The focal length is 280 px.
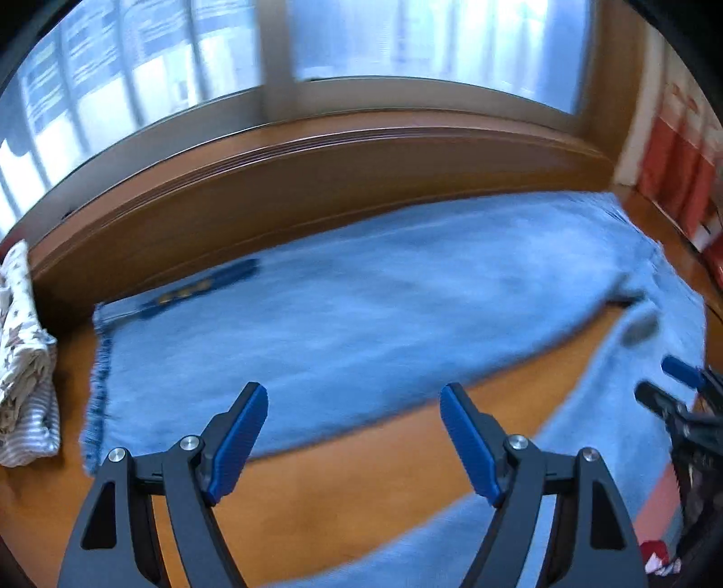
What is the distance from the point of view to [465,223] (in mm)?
283

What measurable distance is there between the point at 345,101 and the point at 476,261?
269mm

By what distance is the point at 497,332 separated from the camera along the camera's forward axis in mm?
201

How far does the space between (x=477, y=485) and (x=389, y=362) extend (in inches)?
5.03

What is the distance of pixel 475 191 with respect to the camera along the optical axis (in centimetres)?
33.6

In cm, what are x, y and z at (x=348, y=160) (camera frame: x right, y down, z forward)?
(-0.8, -15.7, 26.1)

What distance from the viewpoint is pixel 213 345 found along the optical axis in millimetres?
201

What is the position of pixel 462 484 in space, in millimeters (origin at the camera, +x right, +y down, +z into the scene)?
(67, 108, 142)

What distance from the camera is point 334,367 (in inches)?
7.52

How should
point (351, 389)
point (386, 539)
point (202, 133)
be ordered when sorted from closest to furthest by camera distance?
point (386, 539), point (351, 389), point (202, 133)

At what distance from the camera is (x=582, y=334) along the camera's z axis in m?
0.198

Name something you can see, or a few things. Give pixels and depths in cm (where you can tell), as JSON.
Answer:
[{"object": "frayed hem", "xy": [97, 385]}, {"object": "wooden table", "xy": [339, 488], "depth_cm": 14.6}, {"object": "raised wooden sill", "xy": [316, 180], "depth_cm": 26.7}]

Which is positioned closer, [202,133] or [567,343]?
[567,343]

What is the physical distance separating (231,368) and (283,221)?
17.0cm

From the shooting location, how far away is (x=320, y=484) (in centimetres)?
14.7

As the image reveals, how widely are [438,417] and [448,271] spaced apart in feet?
0.427

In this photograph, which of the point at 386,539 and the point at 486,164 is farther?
the point at 486,164

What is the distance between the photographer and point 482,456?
0.067 metres
